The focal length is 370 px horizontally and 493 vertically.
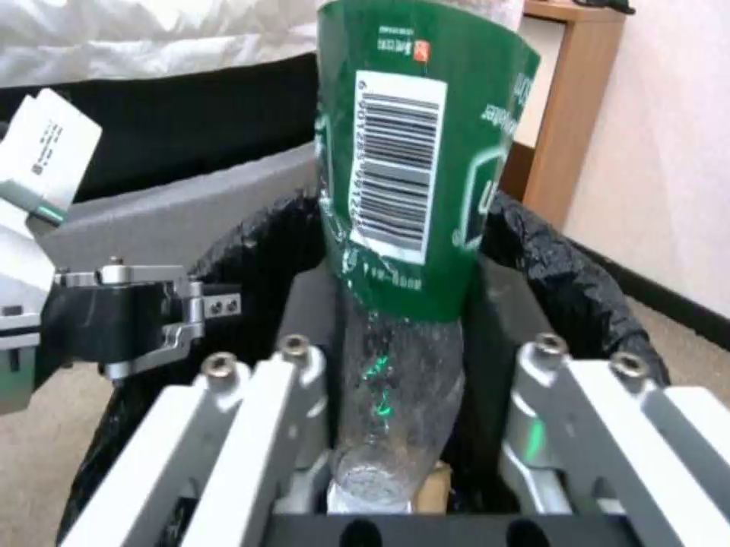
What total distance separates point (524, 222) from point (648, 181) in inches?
31.04

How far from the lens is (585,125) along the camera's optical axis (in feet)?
2.532

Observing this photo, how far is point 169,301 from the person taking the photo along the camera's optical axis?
0.615 feet

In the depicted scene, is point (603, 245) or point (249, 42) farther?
point (603, 245)

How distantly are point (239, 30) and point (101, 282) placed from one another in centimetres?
51.9

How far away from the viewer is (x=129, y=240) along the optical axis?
0.561 m

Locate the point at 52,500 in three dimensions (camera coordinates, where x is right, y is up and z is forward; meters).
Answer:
(-0.377, -0.204, 0.443)

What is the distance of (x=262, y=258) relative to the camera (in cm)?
24.6

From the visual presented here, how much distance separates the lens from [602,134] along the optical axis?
817 millimetres

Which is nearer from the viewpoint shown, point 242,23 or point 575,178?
point 242,23

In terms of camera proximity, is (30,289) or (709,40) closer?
(30,289)

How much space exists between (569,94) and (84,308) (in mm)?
712

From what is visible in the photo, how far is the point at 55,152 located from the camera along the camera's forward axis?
164 mm

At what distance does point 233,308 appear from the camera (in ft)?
0.759

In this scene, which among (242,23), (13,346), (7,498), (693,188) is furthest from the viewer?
(693,188)

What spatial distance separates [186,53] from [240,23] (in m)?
0.091

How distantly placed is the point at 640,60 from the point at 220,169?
83.3cm

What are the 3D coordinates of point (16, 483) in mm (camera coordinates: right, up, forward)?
(-427, -191, 451)

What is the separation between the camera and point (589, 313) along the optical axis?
0.175 metres

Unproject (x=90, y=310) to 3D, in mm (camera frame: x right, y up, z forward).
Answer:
(-118, -11, 157)

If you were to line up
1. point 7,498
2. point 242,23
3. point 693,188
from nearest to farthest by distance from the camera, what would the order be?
point 7,498
point 242,23
point 693,188

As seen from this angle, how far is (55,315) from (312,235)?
0.470ft

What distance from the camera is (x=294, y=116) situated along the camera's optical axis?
0.740 meters
